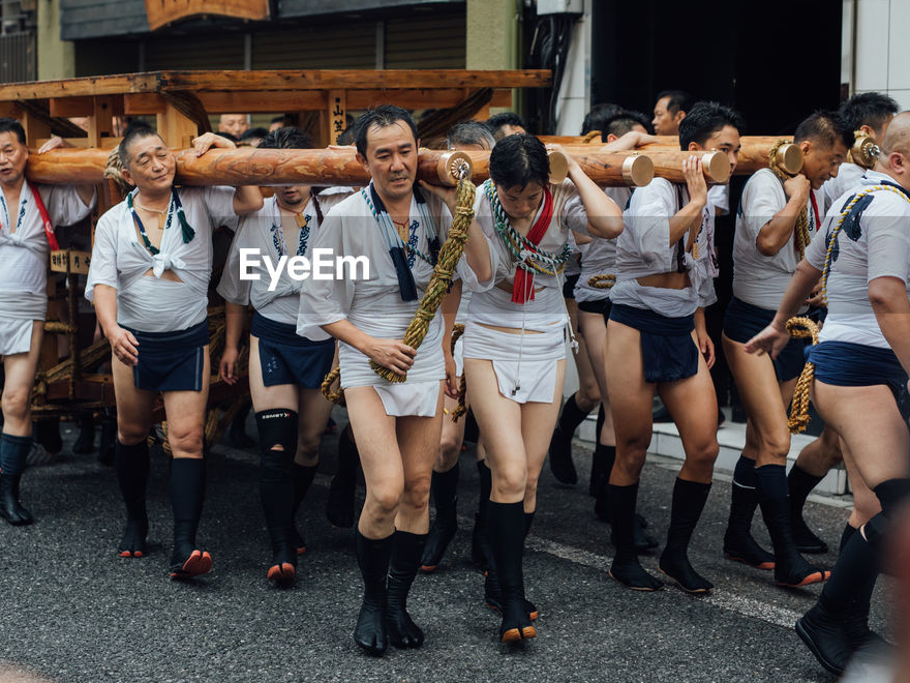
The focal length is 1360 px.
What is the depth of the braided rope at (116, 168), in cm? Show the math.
Edge pixels: (109, 152), (126, 194)
Physical span ≈ 21.5 cm
Apparent span = √((126 - 109)² + (194 - 152)²) = 45 px
Distance from the camera = focal length × physical span / apparent span = 1360 × 21.5 / 45 = 649.8 cm
